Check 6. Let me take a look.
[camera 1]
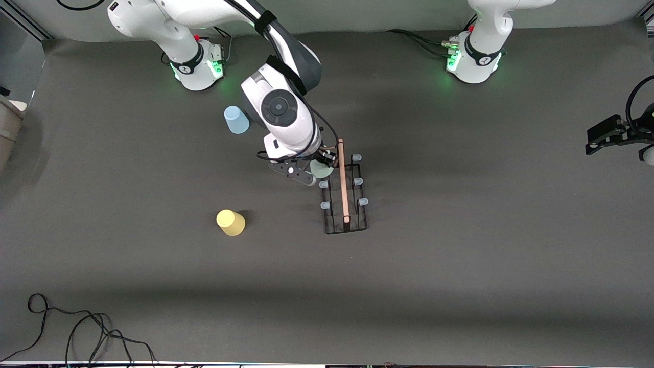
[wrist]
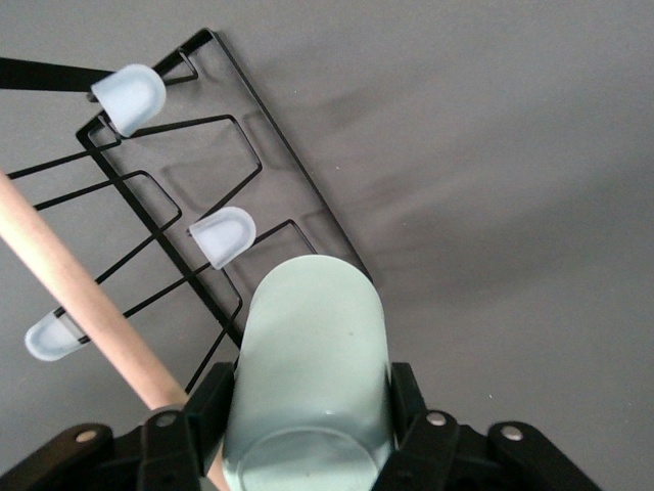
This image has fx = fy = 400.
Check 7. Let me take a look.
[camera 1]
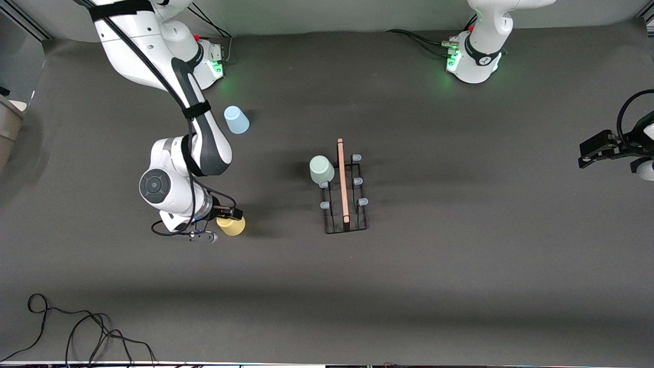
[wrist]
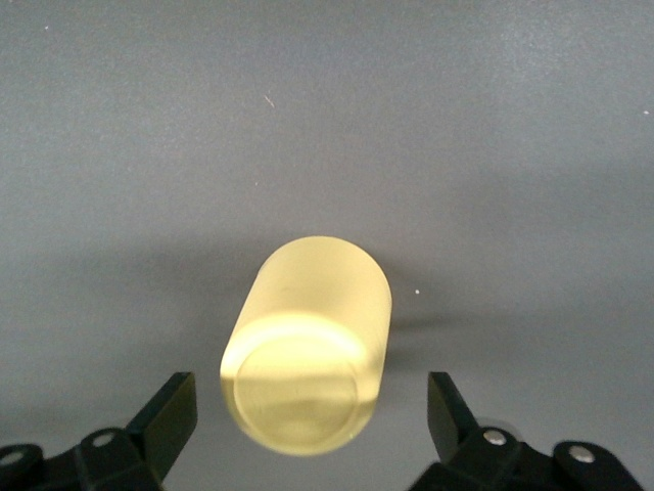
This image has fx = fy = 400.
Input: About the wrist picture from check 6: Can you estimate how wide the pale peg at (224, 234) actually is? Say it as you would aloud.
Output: twenty-five millimetres
